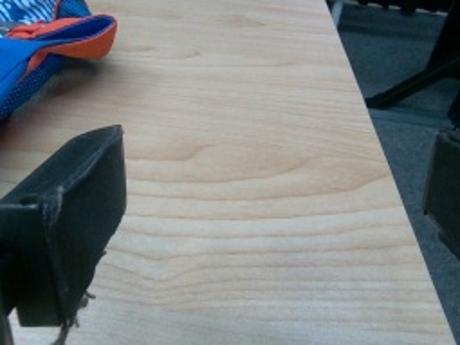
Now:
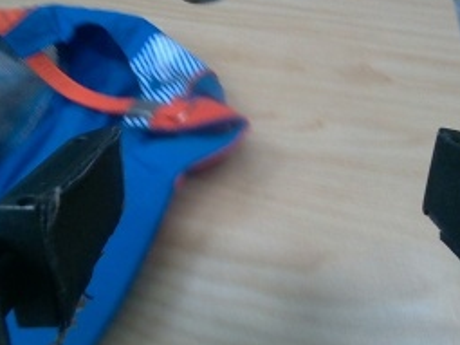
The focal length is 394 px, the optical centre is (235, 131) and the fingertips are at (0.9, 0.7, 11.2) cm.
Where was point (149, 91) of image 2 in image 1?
[7, 17]
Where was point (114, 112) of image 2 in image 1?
out of view
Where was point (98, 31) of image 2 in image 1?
out of view
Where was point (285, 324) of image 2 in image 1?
[163, 203]
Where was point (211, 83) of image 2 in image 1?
[79, 6]
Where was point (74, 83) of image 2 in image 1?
out of view
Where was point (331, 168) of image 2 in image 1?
[207, 84]
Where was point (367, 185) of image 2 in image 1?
[244, 94]
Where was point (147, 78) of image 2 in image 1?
[5, 5]
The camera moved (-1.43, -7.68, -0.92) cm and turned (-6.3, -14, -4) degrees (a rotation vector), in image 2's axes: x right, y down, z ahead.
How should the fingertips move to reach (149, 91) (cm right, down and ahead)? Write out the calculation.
In image 1: (7, 17)
Lens distortion: small
With the camera's turn undone = (7, 17) rotated by (6.3, 14, 4) degrees = (125, -29)
Parallax in y = -29 - 91 = -120 px
Pixels from centre = -29 - 131 = -160 px
Depth = (focal length * move down - pixels from centre * move ahead) / parallax = (394 * (-7.68) - (-160) * (-0.92)) / (-120) = (-3025.92 - 147.2) / (-120) = -3173.12 / (-120) = 26.4 cm
Right of the camera = (x - centre x) * depth / focal length = (149 - 235) * 26.4 / 394 = -5.8 cm
Down from the camera = (y - centre y) * depth / focal length = (91 - 131) * 26.4 / 394 = -2.7 cm
From the fingertips = (right, down, depth) - fingertips = (-5.8, -2.7, 26.4) - (0.9, 0.7, 11.2) = (-6.7, -3.4, 15.2) cm
Would closing now pinch that exact spot? no
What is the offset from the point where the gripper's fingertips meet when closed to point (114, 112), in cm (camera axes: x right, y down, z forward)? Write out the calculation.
In image 1: out of view, so can't triangulate
Depth: about 24.9 cm
Right of the camera = (x - centre x) * depth / focal length = (114 - 235) * 24.9 / 394 = -7.6 cm
Down from the camera = (y - centre y) * depth / focal length = (112 - 131) * 24.9 / 394 = -1.2 cm
From the fingertips = (right, down, depth) - fingertips = (-7.6, -1.2, 24.9) - (0.9, 0.7, 11.2) = (-8.5, -1.9, 13.7) cm
Would closing now pinch that exact spot? no
